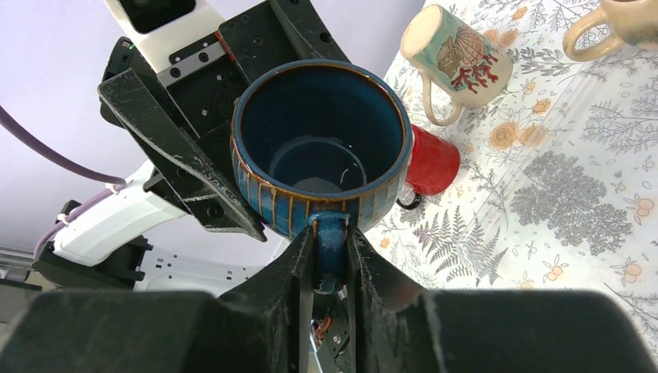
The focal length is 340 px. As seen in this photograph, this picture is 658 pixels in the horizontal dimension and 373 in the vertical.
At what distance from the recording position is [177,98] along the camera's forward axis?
21.1 cm

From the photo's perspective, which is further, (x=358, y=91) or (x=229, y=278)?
(x=229, y=278)

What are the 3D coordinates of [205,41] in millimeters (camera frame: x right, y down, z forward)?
(-82, -95, 214)

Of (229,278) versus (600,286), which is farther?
(229,278)

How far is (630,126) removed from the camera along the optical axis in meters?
0.327

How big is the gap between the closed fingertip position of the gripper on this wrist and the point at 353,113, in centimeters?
7.8

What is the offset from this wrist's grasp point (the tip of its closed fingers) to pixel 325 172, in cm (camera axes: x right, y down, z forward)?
(-0.3, -3.0, 5.8)

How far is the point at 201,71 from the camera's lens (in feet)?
0.709

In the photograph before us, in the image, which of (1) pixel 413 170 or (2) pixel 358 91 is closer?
(2) pixel 358 91

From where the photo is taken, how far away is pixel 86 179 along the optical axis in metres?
0.710

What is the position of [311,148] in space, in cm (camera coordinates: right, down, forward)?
(-1.3, -2.6, 20.6)

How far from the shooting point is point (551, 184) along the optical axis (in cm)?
37.3

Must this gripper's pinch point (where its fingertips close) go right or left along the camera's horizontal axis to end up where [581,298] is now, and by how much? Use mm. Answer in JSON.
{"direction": "right", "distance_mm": 26}

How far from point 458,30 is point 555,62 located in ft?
0.413

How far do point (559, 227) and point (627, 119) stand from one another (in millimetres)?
124

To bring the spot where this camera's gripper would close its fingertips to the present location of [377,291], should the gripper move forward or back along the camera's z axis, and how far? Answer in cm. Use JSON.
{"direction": "back", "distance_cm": 7.4}

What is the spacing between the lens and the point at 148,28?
0.661 feet

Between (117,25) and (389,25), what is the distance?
55.5cm

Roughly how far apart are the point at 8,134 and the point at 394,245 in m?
0.752

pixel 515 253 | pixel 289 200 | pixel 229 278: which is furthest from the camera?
pixel 229 278

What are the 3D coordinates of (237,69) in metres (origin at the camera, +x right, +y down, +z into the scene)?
(-0.065, -0.082, 0.227)

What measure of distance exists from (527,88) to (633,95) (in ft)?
0.395

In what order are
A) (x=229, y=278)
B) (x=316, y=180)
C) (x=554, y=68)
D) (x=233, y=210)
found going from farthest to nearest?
(x=229, y=278) > (x=554, y=68) > (x=316, y=180) > (x=233, y=210)

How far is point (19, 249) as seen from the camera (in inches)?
28.58

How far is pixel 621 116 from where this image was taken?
33.5cm

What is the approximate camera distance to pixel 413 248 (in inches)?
20.38

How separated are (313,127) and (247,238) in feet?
2.503
